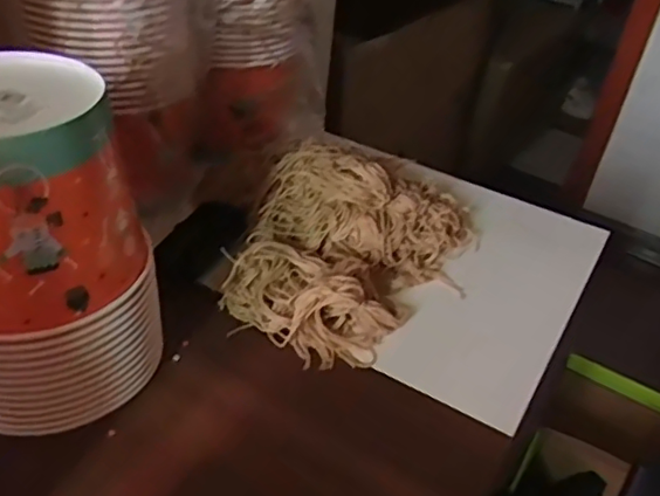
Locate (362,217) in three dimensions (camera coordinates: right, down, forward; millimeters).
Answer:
(31, -30, 650)

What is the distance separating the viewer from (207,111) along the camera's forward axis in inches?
30.65

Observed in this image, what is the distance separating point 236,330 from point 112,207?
7.40 inches

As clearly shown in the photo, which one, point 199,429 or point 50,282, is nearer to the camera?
point 50,282

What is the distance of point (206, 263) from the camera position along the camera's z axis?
2.126 ft

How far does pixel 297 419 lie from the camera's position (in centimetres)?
50.2

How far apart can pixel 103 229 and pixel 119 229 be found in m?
0.018

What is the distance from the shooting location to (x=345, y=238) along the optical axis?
65.0 centimetres

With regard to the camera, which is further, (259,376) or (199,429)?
(259,376)

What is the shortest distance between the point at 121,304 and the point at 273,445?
0.487 feet

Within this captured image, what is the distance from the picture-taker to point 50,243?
408 mm

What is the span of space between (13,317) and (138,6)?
0.290 m

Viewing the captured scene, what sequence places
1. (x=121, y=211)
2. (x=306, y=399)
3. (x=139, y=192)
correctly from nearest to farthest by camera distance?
(x=121, y=211)
(x=306, y=399)
(x=139, y=192)

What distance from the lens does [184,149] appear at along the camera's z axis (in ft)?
2.164

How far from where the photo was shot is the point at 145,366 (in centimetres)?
52.8

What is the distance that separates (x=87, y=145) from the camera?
1.356 feet

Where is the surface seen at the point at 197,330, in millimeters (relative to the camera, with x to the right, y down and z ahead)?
(-116, 72, 581)

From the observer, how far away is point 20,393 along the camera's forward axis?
1.523 feet

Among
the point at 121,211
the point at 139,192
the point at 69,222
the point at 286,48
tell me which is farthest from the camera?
the point at 286,48

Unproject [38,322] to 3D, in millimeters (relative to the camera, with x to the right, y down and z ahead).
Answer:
(-188, 48, 428)

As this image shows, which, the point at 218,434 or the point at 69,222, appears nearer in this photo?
the point at 69,222

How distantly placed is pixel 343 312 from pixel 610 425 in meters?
0.524

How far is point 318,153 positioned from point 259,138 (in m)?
0.143
